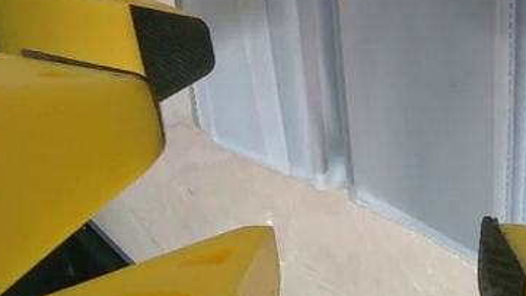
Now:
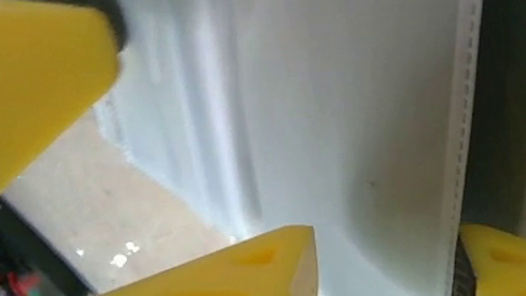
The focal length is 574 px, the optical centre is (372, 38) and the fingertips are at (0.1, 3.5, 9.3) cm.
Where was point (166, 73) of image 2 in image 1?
[258, 58]
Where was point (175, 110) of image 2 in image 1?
[265, 86]
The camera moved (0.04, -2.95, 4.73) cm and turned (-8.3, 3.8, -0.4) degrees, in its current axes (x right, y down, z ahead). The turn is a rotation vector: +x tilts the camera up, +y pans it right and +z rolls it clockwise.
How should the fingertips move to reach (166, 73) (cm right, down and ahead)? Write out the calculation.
Same point in image 1: (258, 58)
Lens distortion: small
Corrected for the turn = (258, 58) rotated by (8.3, -3.8, 0.4) degrees = (217, -27)
Shift in y = -27 - 73 = -100 px
Pixels from centre = -27 - 38 = -65 px
Depth = (focal length × move down - pixels from centre × move ahead) / shift = (574 × (-2.95) - (-65) × 4.73) / (-100) = (-1693.3 - (-307.45)) / (-100) = -1385.85 / (-100) = 13.9 cm
Right of the camera = (x - centre x) × depth / focal length = (166 - 372) × 13.9 / 574 = -5.0 cm
Down from the camera = (y - centre y) × depth / focal length = (73 - 38) × 13.9 / 574 = 0.8 cm
Offset = (right, down, depth) - fingertips = (-5.0, 0.8, 13.9) - (0.1, 3.5, 9.3) = (-5.1, -2.7, 4.6) cm
Between the fingers? no
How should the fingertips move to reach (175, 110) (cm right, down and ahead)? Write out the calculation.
Same point in image 1: (265, 86)
Lens distortion: small
Corrected for the turn = (265, 86) rotated by (8.3, -3.8, 0.4) degrees = (225, 2)
Shift in y = 2 - 110 = -108 px
Pixels from centre = 2 - 38 = -36 px
Depth = (focal length × move down - pixels from centre × move ahead) / shift = (574 × (-2.95) - (-36) × 4.73) / (-108) = (-1693.3 - (-170.28)) / (-108) = -1523.02 / (-108) = 14.1 cm
Right of the camera = (x - centre x) × depth / focal length = (175 - 372) × 14.1 / 574 = -4.8 cm
Down from the camera = (y - centre y) × depth / focal length = (110 - 38) × 14.1 / 574 = 1.8 cm
Offset = (right, down, depth) - fingertips = (-4.8, 1.8, 14.1) - (0.1, 3.5, 9.3) = (-4.9, -1.7, 4.8) cm
Between the fingers? no
